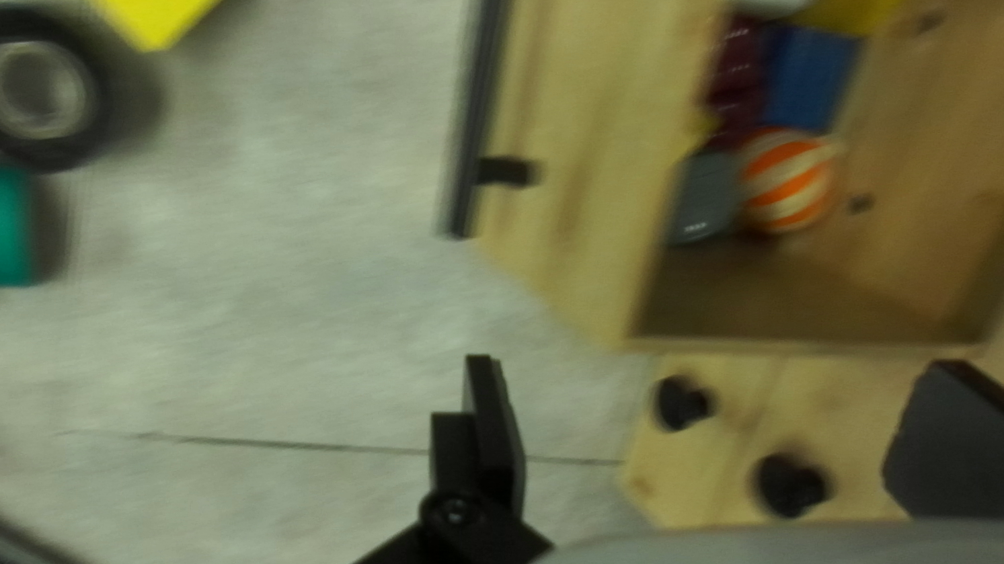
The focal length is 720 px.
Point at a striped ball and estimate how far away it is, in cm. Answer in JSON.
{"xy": [788, 180], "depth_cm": 32.8}
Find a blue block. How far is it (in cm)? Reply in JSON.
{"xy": [814, 78], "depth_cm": 32.4}
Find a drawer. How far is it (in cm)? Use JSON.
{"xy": [569, 160], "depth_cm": 24.5}
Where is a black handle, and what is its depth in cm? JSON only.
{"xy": [467, 132], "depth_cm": 25.2}
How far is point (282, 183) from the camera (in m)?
0.318
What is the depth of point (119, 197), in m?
0.300
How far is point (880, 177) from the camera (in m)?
0.324
